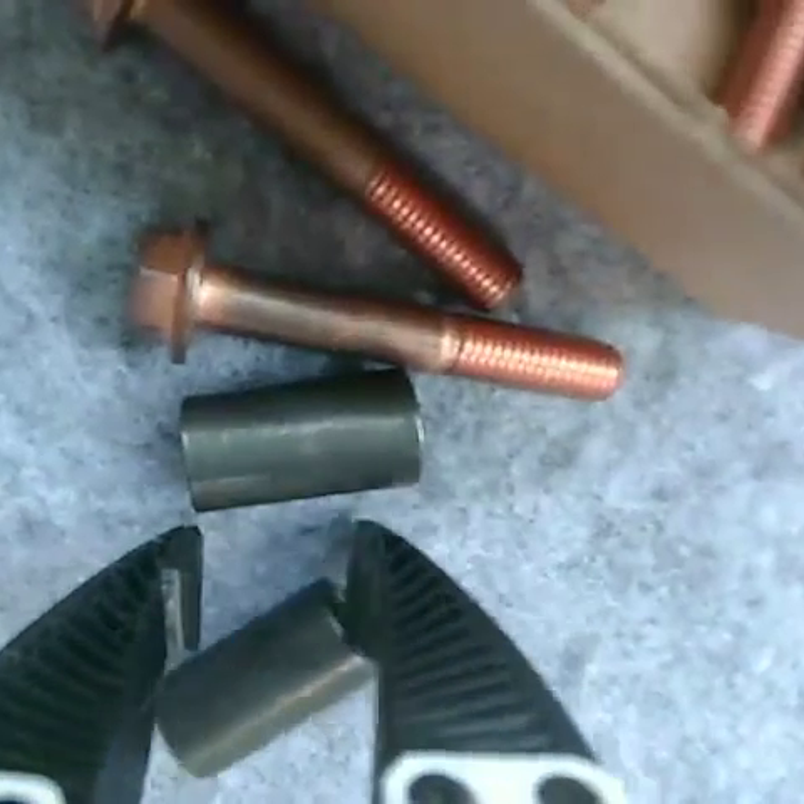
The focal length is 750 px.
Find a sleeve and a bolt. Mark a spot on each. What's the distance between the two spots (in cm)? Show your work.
Sleeve: at (252, 679), depth ≈ 12.0 cm
Bolt: at (369, 327), depth ≈ 10.6 cm
Gap in the image plane ≈ 5.7 cm
Depth gap = 12.0 − 10.6 = 1.4 cm
Total distance = √(gap in the image plane² + depth gap²) = √(5.7² + 1.4²) = 5.9 cm
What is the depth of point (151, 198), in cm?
11.0
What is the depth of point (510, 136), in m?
0.095
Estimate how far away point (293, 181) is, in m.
0.110
